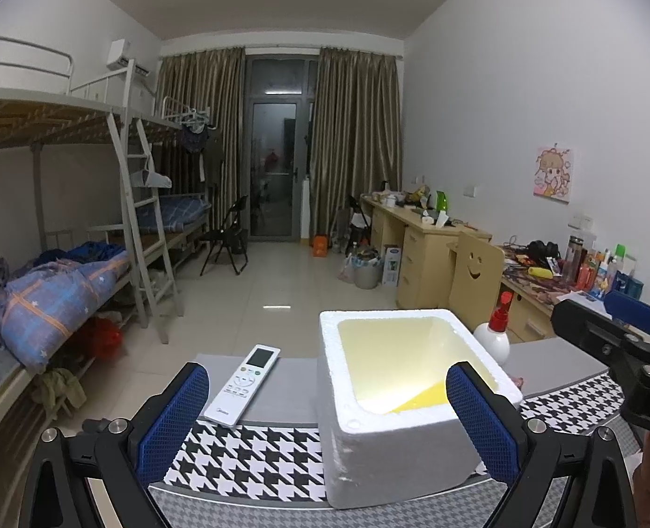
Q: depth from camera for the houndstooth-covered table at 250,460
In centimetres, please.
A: 28.8 centimetres
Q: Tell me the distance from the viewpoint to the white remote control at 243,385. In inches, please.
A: 15.5 inches
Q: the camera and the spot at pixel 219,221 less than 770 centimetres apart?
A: Yes
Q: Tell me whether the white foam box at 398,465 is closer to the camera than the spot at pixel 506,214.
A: Yes
